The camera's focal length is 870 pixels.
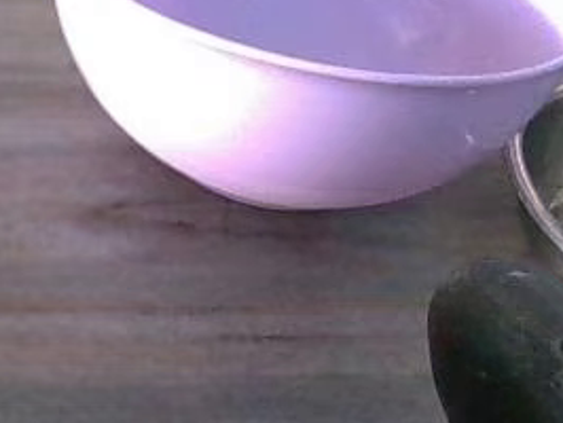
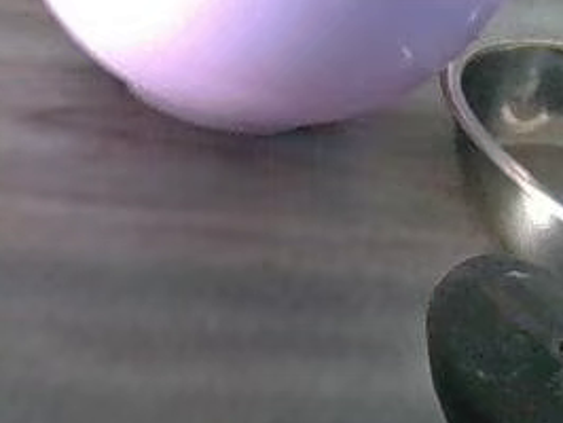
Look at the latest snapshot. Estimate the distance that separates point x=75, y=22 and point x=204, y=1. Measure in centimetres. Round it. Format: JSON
{"value_cm": 4}

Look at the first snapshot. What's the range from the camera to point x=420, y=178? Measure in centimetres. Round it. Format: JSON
{"value_cm": 21}

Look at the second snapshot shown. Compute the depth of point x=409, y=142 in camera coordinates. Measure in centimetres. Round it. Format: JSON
{"value_cm": 26}

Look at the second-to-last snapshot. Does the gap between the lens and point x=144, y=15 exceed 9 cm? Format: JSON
{"value": true}

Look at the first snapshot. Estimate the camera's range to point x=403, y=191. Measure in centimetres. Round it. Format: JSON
{"value_cm": 21}

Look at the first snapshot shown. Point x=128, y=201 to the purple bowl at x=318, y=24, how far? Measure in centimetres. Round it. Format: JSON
{"value_cm": 9}

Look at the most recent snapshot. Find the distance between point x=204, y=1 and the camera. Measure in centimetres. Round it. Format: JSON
{"value_cm": 19}

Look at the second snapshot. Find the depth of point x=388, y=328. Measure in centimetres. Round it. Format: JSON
{"value_cm": 19}

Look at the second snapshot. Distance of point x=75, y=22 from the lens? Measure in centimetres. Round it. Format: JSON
{"value_cm": 22}

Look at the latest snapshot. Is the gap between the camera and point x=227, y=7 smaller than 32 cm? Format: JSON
{"value": true}

